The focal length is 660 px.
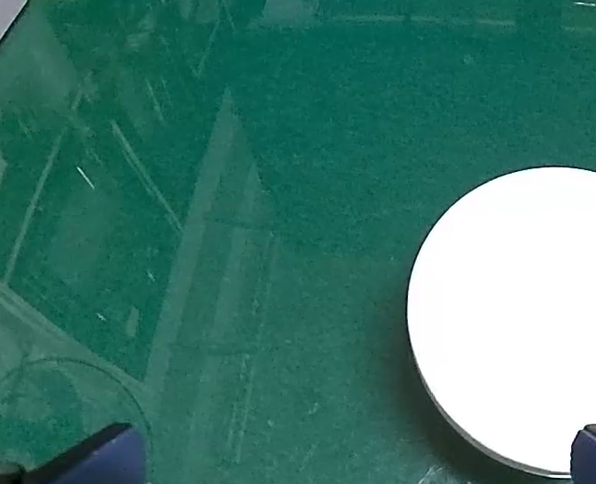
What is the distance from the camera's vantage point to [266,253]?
317mm

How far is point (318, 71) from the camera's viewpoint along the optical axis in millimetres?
367

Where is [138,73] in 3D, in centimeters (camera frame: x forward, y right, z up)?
(39.7, -10.1, 10.6)

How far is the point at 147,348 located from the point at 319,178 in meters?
0.12

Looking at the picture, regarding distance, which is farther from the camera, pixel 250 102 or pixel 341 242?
pixel 250 102

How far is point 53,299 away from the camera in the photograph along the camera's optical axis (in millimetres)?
330

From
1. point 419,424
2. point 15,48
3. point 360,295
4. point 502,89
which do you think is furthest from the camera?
point 15,48

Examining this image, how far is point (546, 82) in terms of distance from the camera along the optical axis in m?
0.34

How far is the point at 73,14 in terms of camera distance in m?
0.45

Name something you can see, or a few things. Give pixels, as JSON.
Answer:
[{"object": "white bowl", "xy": [564, 314]}, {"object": "green glass table", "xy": [262, 154]}]

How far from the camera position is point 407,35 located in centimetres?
36.9

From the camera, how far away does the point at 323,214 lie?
32.1 cm

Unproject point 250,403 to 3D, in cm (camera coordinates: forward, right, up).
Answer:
(28.2, -2.1, -7.0)

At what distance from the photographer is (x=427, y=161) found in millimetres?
324

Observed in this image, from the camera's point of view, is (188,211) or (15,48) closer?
(188,211)

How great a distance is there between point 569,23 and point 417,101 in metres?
0.11

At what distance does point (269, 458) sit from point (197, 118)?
194 mm

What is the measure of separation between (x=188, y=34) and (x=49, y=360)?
0.721 feet
